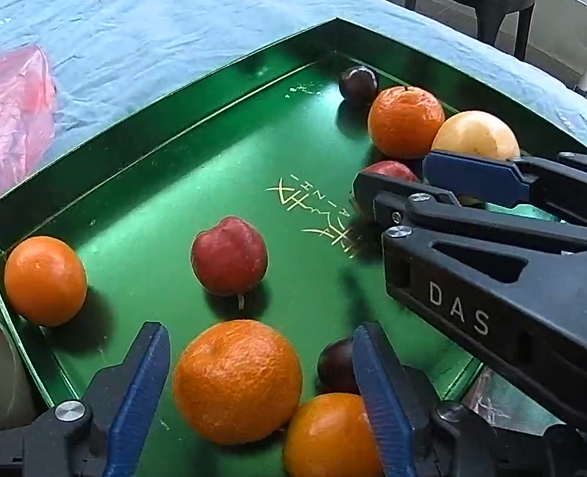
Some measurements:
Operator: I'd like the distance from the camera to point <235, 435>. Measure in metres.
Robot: 0.121 m
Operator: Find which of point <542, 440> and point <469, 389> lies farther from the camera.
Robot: Point <469, 389>
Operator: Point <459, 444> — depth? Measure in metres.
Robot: 0.068 m
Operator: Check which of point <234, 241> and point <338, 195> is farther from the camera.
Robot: Point <338, 195>
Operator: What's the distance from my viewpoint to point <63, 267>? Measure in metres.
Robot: 0.157 m
